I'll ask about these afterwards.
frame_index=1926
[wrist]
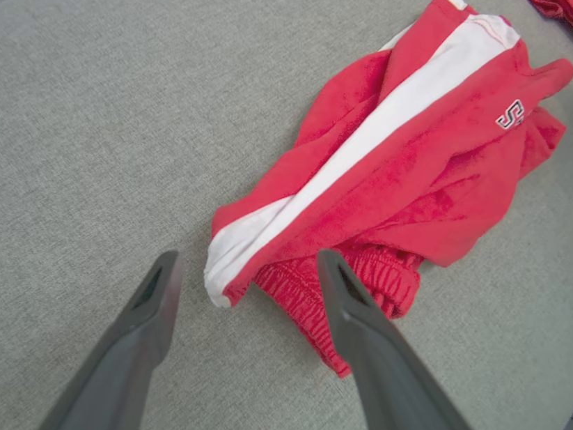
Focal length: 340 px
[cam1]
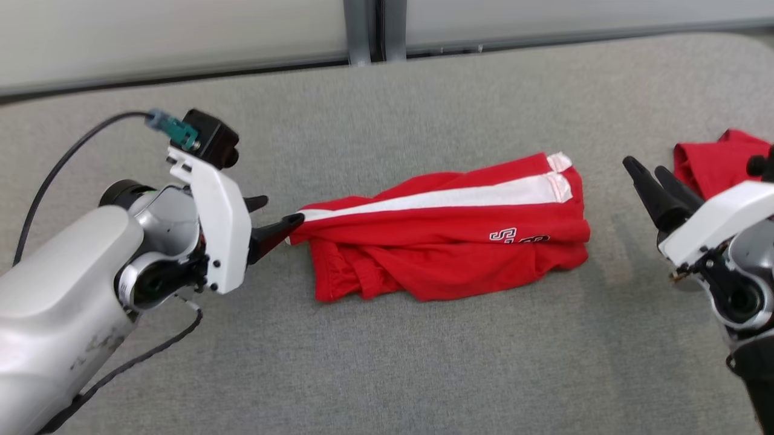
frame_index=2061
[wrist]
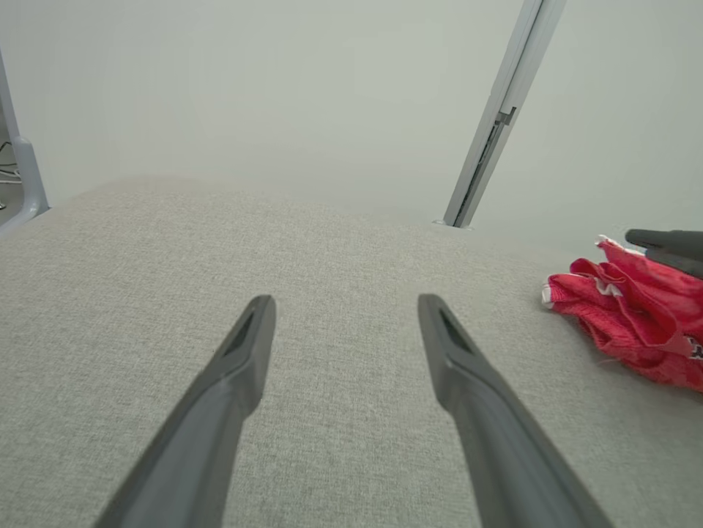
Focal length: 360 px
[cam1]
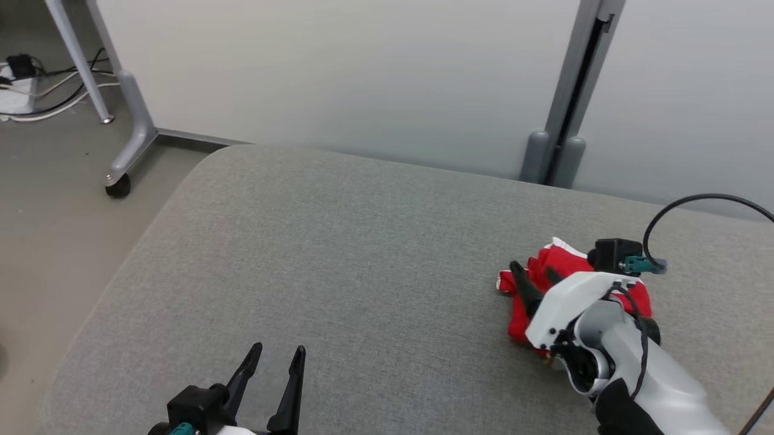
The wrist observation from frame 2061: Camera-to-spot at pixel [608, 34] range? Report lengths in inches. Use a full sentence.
As far as I can tell, the spot at pixel [608, 34] is 25 in from the camera.
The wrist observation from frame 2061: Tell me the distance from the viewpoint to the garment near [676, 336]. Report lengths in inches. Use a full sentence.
The image puts the garment near [676, 336] at a depth of 9 in.
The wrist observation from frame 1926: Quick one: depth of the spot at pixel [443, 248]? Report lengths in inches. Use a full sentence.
The spot at pixel [443, 248] appears at a camera distance of 7 in.
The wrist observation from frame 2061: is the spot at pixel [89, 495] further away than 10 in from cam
no
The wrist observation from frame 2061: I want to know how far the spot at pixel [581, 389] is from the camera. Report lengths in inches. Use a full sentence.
The distance between the camera and the spot at pixel [581, 389] comes out to 10 in.
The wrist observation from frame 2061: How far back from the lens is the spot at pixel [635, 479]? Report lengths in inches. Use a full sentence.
The camera sees the spot at pixel [635, 479] at a depth of 8 in.
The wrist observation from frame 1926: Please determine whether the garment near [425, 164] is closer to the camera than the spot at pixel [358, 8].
yes
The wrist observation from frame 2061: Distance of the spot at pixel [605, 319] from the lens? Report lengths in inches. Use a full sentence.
From where the picture was taken, the spot at pixel [605, 319] is about 11 in away.
